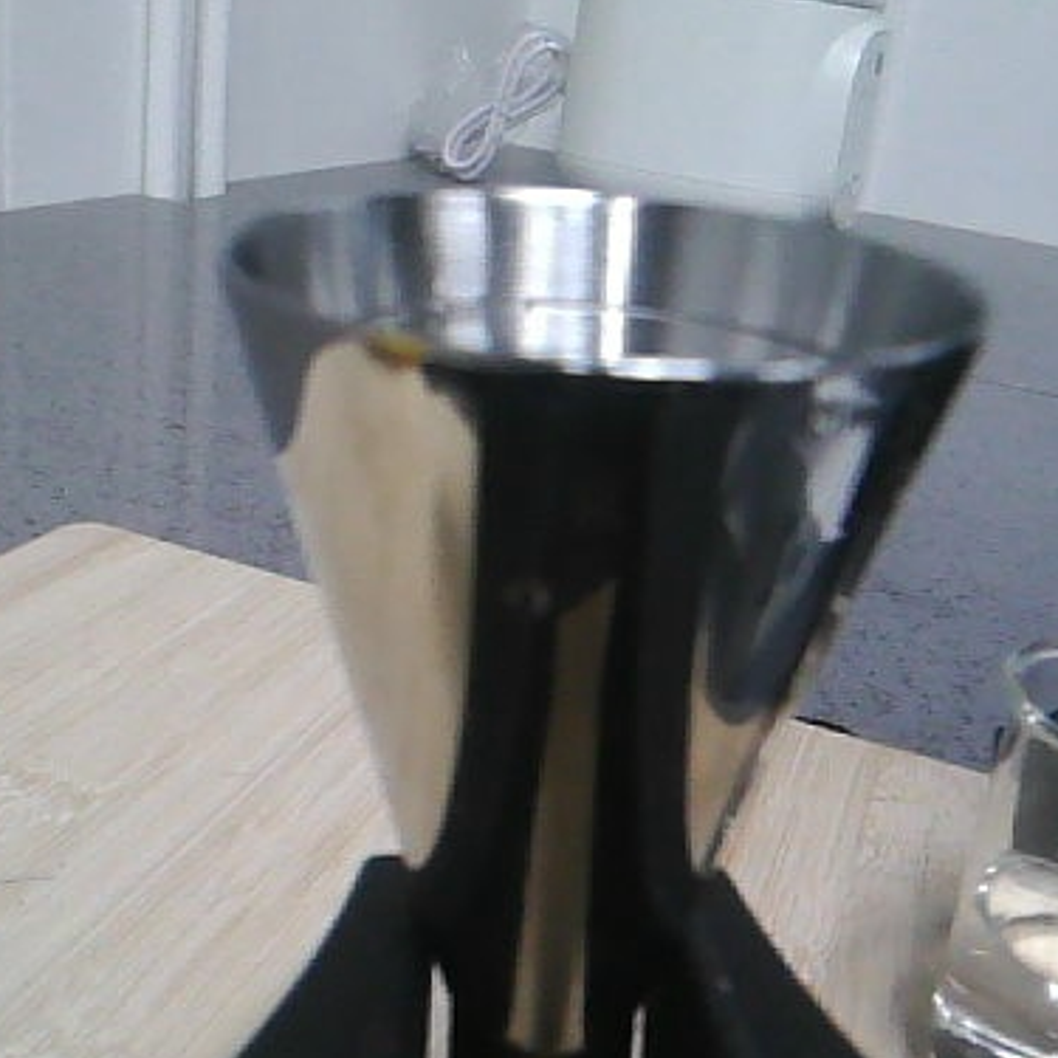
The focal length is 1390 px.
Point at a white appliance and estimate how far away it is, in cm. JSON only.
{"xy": [726, 66], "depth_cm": 89.6}
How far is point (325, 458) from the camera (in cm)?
7.7
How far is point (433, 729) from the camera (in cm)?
8.7
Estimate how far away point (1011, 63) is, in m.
1.140
